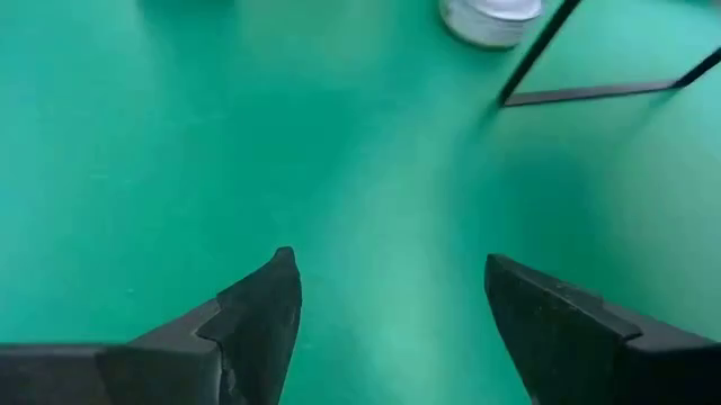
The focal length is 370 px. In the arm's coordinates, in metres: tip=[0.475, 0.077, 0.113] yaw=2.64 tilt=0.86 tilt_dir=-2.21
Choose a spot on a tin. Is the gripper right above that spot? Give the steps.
Tin: at (489, 17)
Going straight down, the gripper lands at: (353, 328)
Error right in the picture ≈ 0.100 m
Error up in the picture ≈ 0.234 m
Picture right, in the arm's axes = (cos(yaw), sin(yaw)) = (cos(2.64), sin(2.64)) = (-0.877, 0.481)
Picture up, in the arm's axes = (-sin(yaw), cos(yaw)) = (-0.481, -0.877)
Move = error right · picture right + error up · picture up = 0.100 · (-0.877, 0.481) + 0.234 · (-0.481, -0.877) = (-0.200, -0.157) m
Goal = tip + move = (0.475, 0.077) + (-0.200, -0.157) = (0.275, -0.080) m
Distance to move = √((-0.200)² + (-0.157)²) = 0.254 m
Lined up (within 0.02 m)? 0.254 ≥ 0.02, so no
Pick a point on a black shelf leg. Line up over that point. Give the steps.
Black shelf leg: at (541, 51)
Going straight down, the gripper lands at: (353, 328)
Error right in the picture ≈ 0.113 m
Error up in the picture ≈ 0.166 m
Picture right, in the arm's axes = (cos(yaw), sin(yaw)) = (cos(2.64), sin(2.64)) = (-0.877, 0.481)
Picture up, in the arm's axes = (-sin(yaw), cos(yaw)) = (-0.481, -0.877)
Move = error right · picture right + error up · picture up = 0.113 · (-0.877, 0.481) + 0.166 · (-0.481, -0.877) = (-0.179, -0.091) m
Goal = tip + move = (0.475, 0.077) + (-0.179, -0.091) = (0.296, -0.014) m
Distance to move = √((-0.179)² + (-0.091)²) = 0.201 m
Lined up before moving (within 0.02 m)? 0.201 ≥ 0.02, so no
